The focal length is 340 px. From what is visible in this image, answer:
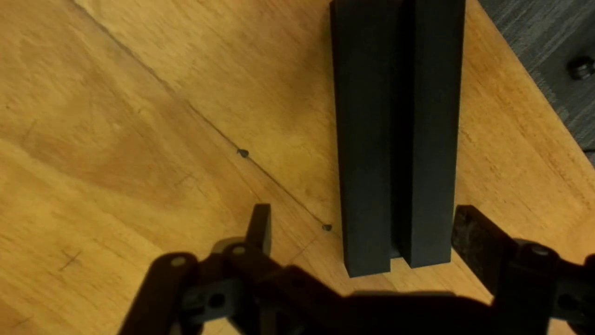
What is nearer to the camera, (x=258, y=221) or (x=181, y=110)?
(x=258, y=221)

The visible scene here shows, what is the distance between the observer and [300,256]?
8.43 inches

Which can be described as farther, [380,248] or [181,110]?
[380,248]

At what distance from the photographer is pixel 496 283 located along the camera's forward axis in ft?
0.42

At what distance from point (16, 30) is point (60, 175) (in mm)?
73

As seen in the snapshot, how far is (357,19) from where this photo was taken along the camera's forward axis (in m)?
0.17

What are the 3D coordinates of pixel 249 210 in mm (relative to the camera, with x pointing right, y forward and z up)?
(-29, 202, -24)

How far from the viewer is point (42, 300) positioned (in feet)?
0.67

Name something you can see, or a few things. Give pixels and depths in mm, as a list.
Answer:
- wooden tabletop (140, 210): 195 mm

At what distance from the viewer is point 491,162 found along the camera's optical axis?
0.677 ft

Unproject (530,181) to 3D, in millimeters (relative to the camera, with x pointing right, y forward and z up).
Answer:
(144, 213, -8)

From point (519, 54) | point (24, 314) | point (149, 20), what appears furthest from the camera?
point (519, 54)

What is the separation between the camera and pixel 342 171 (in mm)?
193

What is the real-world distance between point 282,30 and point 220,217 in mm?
110

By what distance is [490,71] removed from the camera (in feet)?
0.62

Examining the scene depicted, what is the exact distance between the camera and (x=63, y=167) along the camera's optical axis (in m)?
0.18

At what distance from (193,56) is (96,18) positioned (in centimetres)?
4.7

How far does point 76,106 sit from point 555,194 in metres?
0.28
